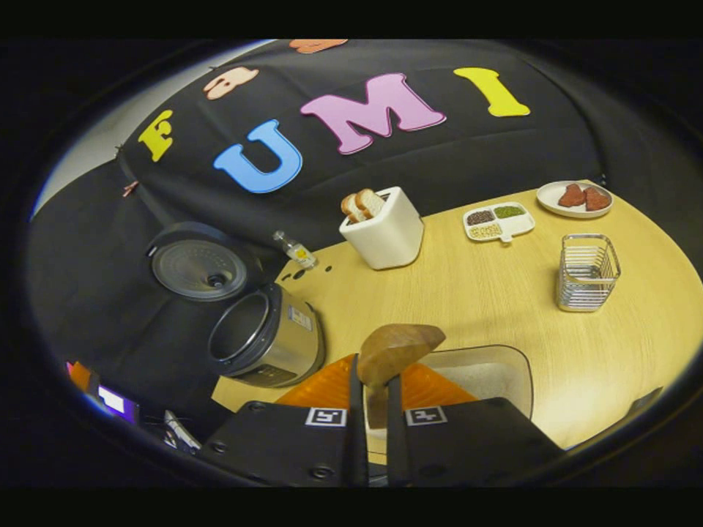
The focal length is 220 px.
Say how far the wooden spoon near (395,350) is from pixel (488,384). Answer in inches. No need to be exact. Answer in a sentence. The distance separating the wooden spoon near (395,350) and pixel (488,384) is roughly 8 in.
What is the distance between the camera and the wooden spoon near (395,350) in inches? No need to be exact. Answer in a sentence. The image puts the wooden spoon near (395,350) at a depth of 4 in.
depth from camera for pixel (488,384)
Answer in inches. No need to be exact. Tell me briefly. The camera depth at pixel (488,384) is 8 in.
Pixel (266,308) or pixel (320,378): which one is farther away from the camera? Answer in a sentence. Given pixel (266,308) and pixel (320,378), the farther one from the lens is pixel (266,308).
Which of pixel (192,317) and pixel (397,192) is at the greater distance from the camera? Answer in a sentence. Comparing pixel (397,192) and pixel (192,317), the more distant object is pixel (192,317).
I'd like the distance from the camera to pixel (395,156). Answer in inches. No need to be exact. Tell me briefly. The image puts pixel (395,156) at a depth of 23 in.
